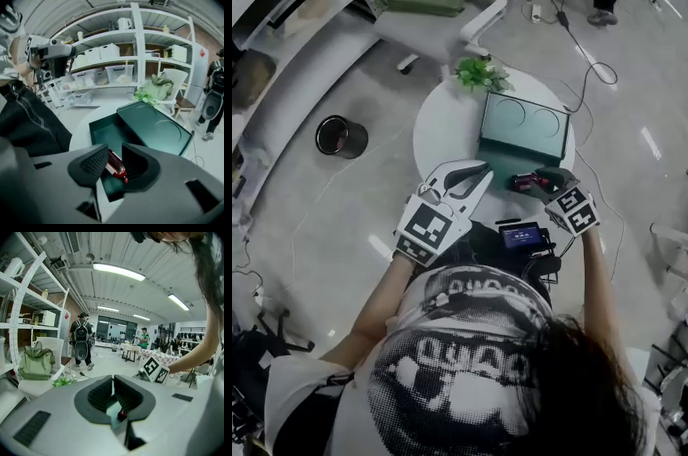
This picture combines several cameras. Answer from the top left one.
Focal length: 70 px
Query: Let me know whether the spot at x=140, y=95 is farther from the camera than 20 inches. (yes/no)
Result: no
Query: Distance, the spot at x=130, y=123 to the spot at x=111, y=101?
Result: 52.2 inches
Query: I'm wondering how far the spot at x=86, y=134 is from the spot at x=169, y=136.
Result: 11.7 inches
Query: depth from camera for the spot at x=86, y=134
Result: 10.6 inches
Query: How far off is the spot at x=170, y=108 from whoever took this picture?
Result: 24.8 inches
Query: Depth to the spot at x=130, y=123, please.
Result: 7.9 inches
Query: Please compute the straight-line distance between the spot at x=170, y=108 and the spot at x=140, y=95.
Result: 24.3 inches
